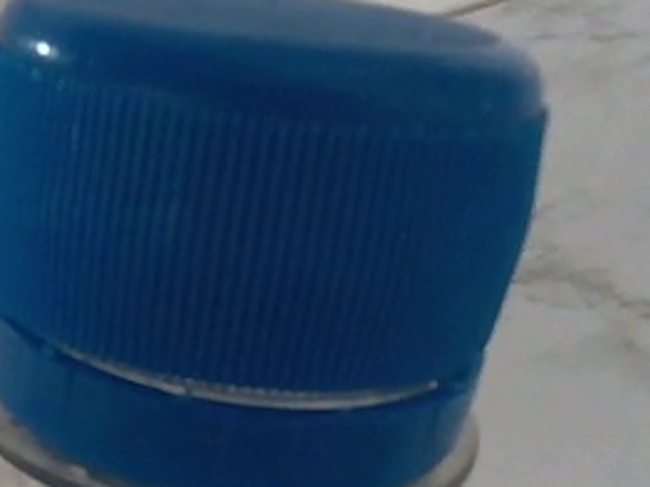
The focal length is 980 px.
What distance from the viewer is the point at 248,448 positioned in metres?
0.073

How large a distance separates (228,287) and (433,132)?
18 mm

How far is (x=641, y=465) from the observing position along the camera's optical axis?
36.1cm

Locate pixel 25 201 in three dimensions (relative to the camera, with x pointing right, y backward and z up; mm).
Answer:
(-22, -70, 3)

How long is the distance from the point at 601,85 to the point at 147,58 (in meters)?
0.488

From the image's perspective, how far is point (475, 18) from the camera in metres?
0.667

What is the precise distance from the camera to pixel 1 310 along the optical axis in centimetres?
7.3

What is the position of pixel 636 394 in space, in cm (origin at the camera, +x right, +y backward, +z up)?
(11.4, -38.4, -5.7)

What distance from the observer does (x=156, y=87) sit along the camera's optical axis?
0.221ft

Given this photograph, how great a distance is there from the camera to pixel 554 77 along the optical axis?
562mm

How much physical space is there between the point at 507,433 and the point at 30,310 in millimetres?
360

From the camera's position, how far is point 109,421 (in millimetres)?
72

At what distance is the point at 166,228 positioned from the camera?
0.068 meters

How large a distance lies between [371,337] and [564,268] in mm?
397

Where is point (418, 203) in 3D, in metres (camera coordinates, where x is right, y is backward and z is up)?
(0.006, -0.072, 0.003)

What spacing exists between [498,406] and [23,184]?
0.374m

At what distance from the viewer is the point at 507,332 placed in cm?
45.1
